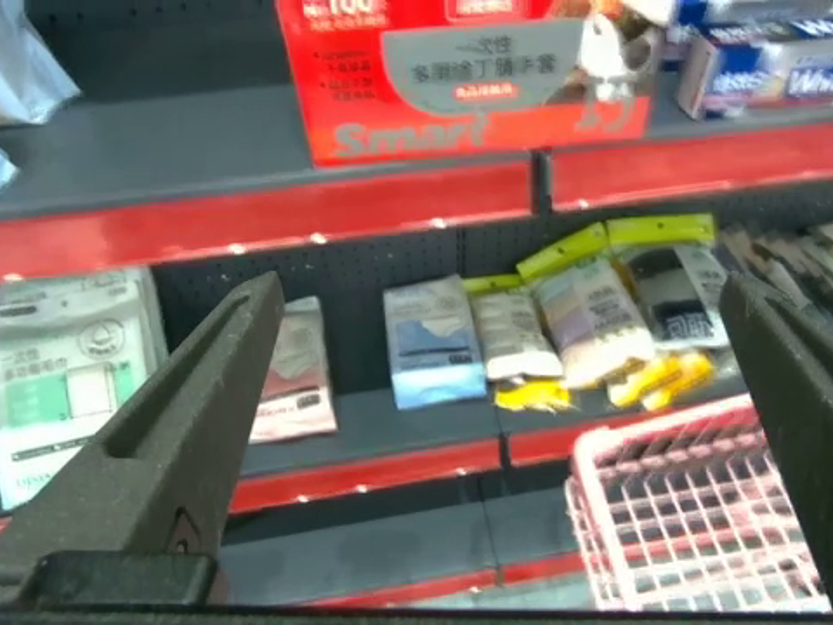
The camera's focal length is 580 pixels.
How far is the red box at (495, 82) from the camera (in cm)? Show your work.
Physical size ≈ 22.5 cm
Opposite edges: (295, 82), (653, 82)
Size in the image = 653 − 295 = 358 px
Depth = focal length × physical size / size in the image = 580 × 22.5 / 358 = 36.5 cm
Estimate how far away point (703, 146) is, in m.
0.416
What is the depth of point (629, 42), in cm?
35.1
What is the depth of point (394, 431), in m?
0.720
